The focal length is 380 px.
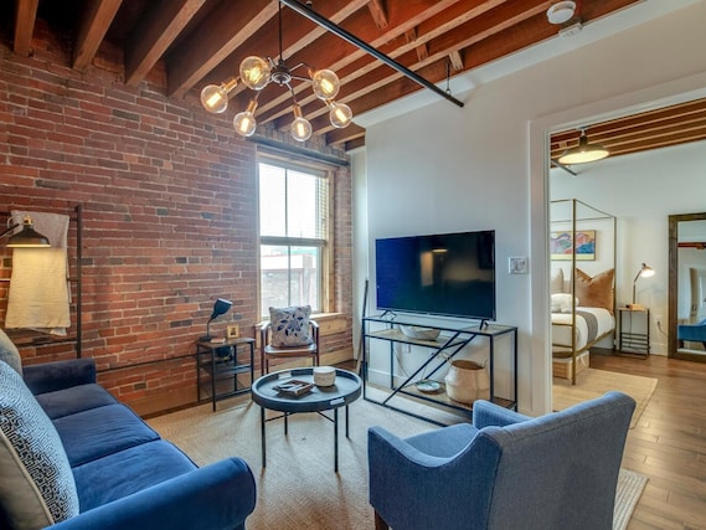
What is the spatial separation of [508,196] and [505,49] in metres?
1.07

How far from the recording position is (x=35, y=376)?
7.64 ft

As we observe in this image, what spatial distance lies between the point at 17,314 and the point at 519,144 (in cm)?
381

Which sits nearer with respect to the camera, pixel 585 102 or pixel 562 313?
pixel 585 102

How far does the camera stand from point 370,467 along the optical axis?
156cm

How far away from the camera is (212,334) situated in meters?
3.61

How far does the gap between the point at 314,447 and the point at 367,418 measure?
24.4 inches

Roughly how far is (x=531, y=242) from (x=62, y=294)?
11.4ft

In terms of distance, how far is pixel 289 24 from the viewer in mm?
2519

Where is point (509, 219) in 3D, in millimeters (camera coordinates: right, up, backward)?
(1257, 369, -3015)

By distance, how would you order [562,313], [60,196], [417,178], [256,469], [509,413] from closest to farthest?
1. [509,413]
2. [256,469]
3. [60,196]
4. [417,178]
5. [562,313]

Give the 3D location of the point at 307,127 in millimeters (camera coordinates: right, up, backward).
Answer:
(-292, 879, -2407)

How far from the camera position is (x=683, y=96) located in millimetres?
2237

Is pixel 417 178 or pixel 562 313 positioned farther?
pixel 562 313

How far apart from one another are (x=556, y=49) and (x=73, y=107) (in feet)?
11.7

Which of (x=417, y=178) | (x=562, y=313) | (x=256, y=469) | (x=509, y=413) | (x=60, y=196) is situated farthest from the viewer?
(x=562, y=313)

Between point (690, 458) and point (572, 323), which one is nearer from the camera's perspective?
point (690, 458)

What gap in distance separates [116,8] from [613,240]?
239 inches

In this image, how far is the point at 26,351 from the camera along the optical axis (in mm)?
2706

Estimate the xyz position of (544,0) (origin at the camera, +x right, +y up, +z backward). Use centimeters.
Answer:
(111, 154, -218)

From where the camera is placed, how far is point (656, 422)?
2912 millimetres

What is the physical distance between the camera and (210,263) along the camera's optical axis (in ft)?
11.8

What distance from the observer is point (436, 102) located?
3.44 m
